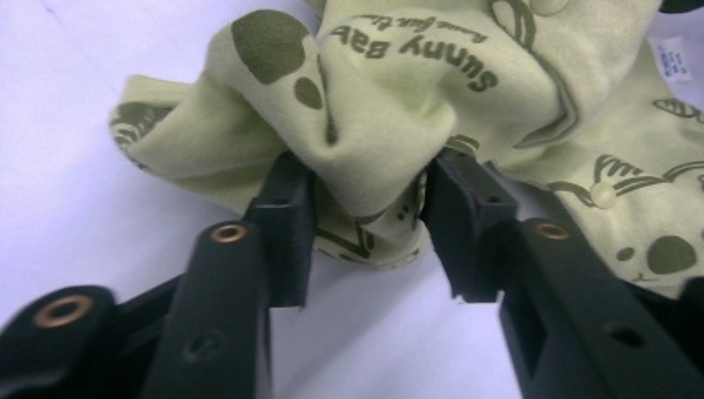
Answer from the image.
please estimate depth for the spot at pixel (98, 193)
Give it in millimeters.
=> approx. 123 mm
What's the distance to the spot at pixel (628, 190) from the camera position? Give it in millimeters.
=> approx. 153 mm
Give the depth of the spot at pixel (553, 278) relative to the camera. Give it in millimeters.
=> approx. 62 mm
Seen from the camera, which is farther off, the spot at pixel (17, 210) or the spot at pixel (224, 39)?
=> the spot at pixel (17, 210)
